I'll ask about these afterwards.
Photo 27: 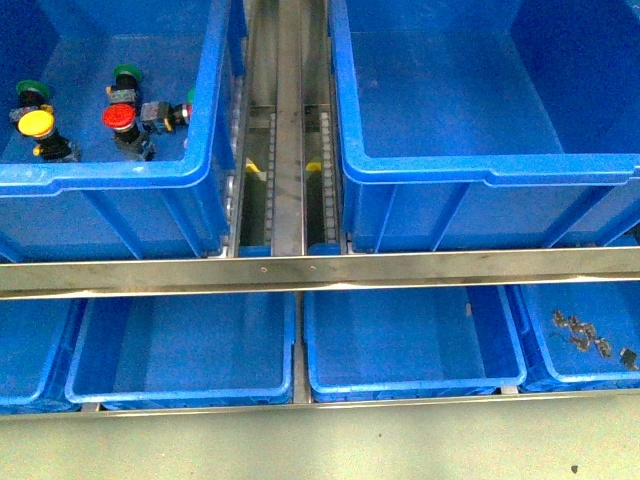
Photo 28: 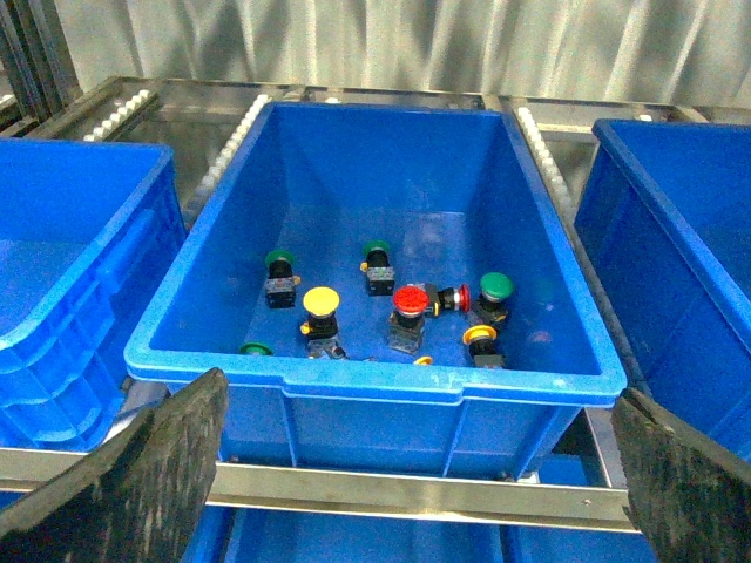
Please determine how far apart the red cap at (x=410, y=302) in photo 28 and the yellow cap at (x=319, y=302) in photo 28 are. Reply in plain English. Measured in 3D, the distance from the red cap at (x=410, y=302) in photo 28 to the yellow cap at (x=319, y=302) in photo 28 is 9.9 cm.
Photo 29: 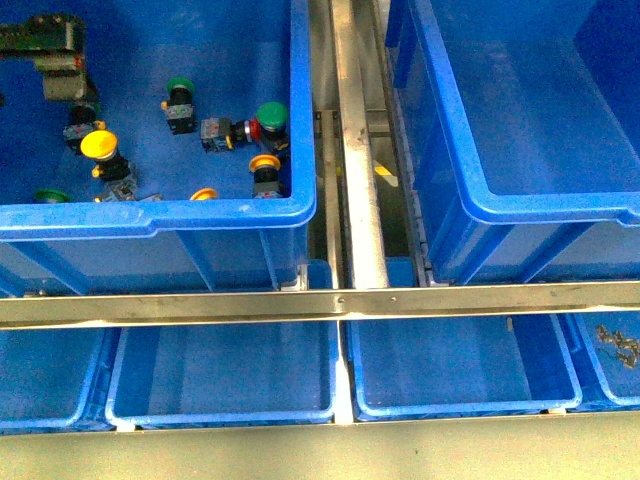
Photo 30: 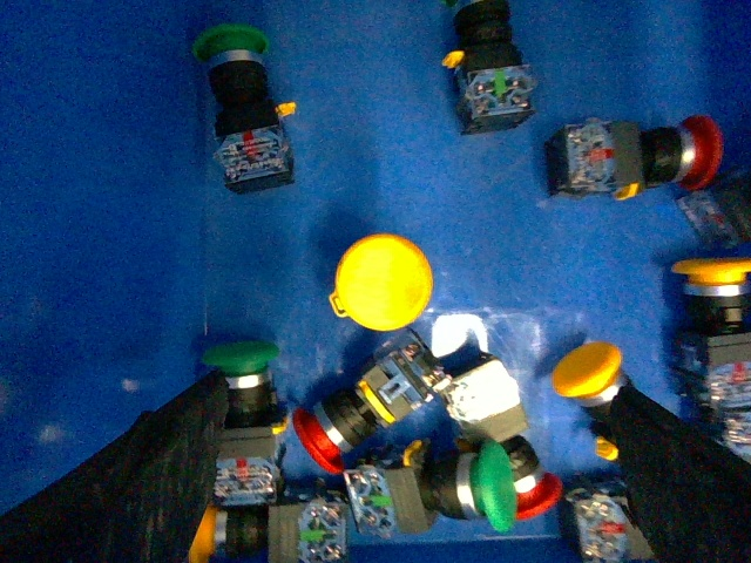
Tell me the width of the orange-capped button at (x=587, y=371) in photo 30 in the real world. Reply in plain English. The orange-capped button at (x=587, y=371) in photo 30 is approximately 3.6 cm in width.
